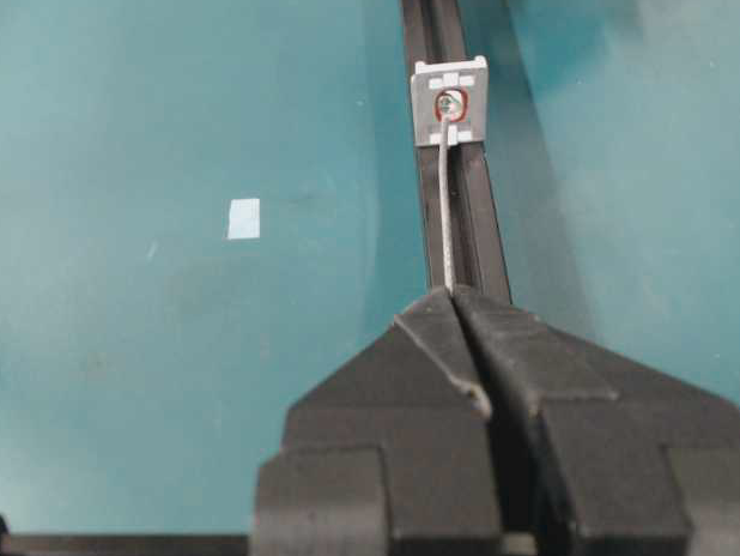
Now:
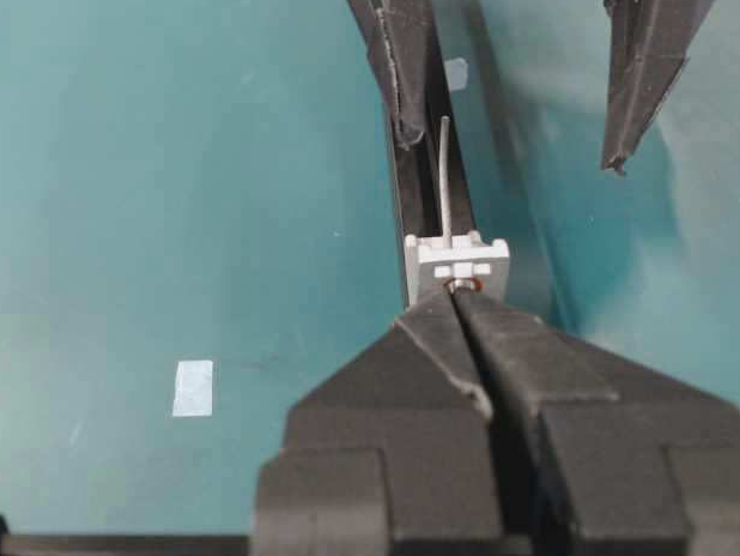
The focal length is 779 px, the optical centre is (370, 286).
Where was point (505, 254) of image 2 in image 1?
[484, 66]
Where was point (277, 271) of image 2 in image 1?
[311, 132]
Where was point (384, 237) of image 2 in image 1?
[401, 104]
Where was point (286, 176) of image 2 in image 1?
[318, 61]
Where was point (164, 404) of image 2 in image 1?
[221, 231]
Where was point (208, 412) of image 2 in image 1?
[256, 235]
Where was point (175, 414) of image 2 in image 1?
[230, 237]
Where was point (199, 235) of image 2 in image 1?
[246, 108]
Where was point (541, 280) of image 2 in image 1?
[534, 132]
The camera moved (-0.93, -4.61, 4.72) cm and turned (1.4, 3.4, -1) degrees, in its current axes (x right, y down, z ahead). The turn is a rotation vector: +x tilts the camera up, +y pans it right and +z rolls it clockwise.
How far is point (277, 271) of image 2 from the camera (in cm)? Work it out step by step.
Match in image 1: (311, 132)
Lens distortion: small
Corrected for the turn = (311, 132) rotated by (-1.4, -3.4, 1) degrees = (267, 149)
Parallax in y = 149 - 271 = -122 px
Pixels from centre = 149 - 286 = -137 px
Depth = (focal length × move down - pixels from centre × move ahead) / parallax = (779 × (-4.61) - (-137) × 4.72) / (-122) = (-3591.19 - (-646.64)) / (-122) = -2944.55 / (-122) = 24.1 cm
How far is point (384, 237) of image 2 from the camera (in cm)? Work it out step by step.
Match in image 1: (401, 104)
Lens distortion: small
Corrected for the turn = (401, 104) rotated by (-1.4, -3.4, 1) degrees = (358, 124)
Parallax in y = 124 - 237 = -113 px
Pixels from centre = 124 - 286 = -162 px
Depth = (focal length × move down - pixels from centre × move ahead) / parallax = (779 × (-4.61) - (-162) × 4.72) / (-113) = (-3591.19 - (-764.64)) / (-113) = -2826.55 / (-113) = 25.0 cm
